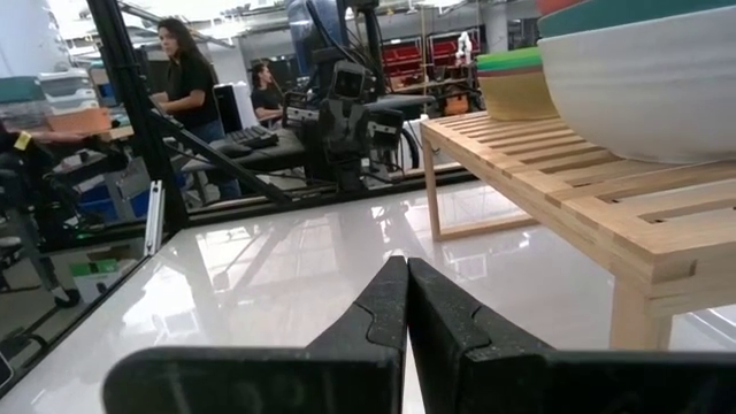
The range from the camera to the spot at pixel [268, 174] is 1172 mm.
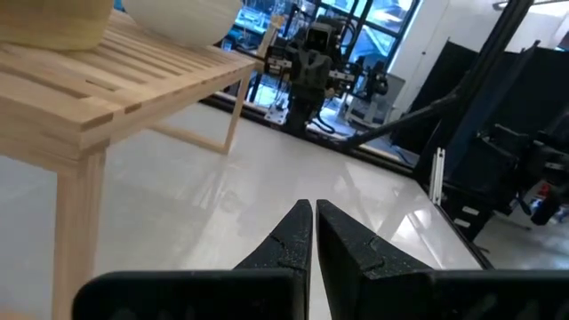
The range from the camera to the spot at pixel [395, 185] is 713 mm.
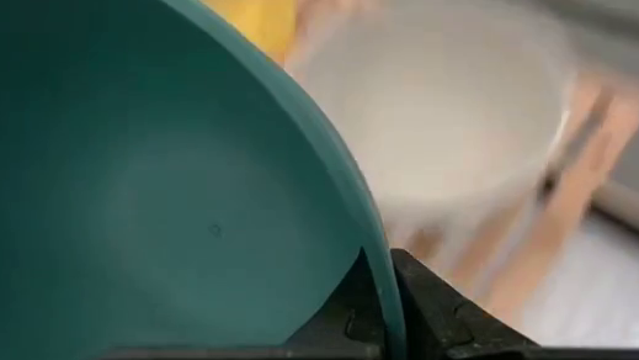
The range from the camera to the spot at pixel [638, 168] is 1068 mm.
